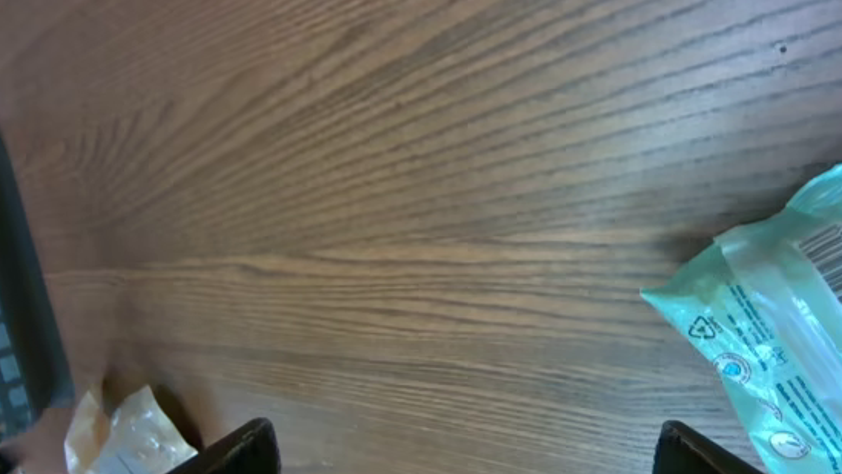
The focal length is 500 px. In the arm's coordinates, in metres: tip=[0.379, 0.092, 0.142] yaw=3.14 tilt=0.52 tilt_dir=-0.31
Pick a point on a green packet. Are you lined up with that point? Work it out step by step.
Green packet: at (793, 304)
Where the gripper would land: (628, 261)
Error right in the image ≈ 0.062 m
Error up in the image ≈ 0.001 m
Image right, in the arm's axes = (cos(yaw), sin(yaw)) = (cos(3.14), sin(3.14)) = (-1.000, 0.002)
Image up, in the arm's axes = (-sin(yaw), cos(yaw)) = (-0.002, -1.000)
Move = error right × image right + error up × image up = 0.062 × (-1.000, 0.002) + 0.001 × (-0.002, -1.000) = (-0.062, -0.001) m
Goal = tip + move = (0.379, 0.092) + (-0.062, -0.001) = (0.317, 0.091) m
Length of the move = √((-0.062)² + (-0.001)²) = 0.062 m
Lined up (within 0.02 m)? 0.062 ≥ 0.02, so no
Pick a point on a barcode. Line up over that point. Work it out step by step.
Barcode: at (830, 249)
Where the gripper would land: (628, 261)
Error right in the image ≈ 0.069 m
Error up in the image ≈ 0.020 m
Image right, in the arm's axes = (cos(yaw), sin(yaw)) = (cos(3.14), sin(3.14)) = (-1.000, 0.002)
Image up, in the arm's axes = (-sin(yaw), cos(yaw)) = (-0.002, -1.000)
Move = error right × image right + error up × image up = 0.069 × (-1.000, 0.002) + 0.020 × (-0.002, -1.000) = (-0.069, -0.020) m
Goal = tip + move = (0.379, 0.092) + (-0.069, -0.020) = (0.310, 0.072) m
Length of the move = √((-0.069)² + (-0.020)²) = 0.072 m
Lined up before moving (within 0.02 m)? 0.072 ≥ 0.02, so no
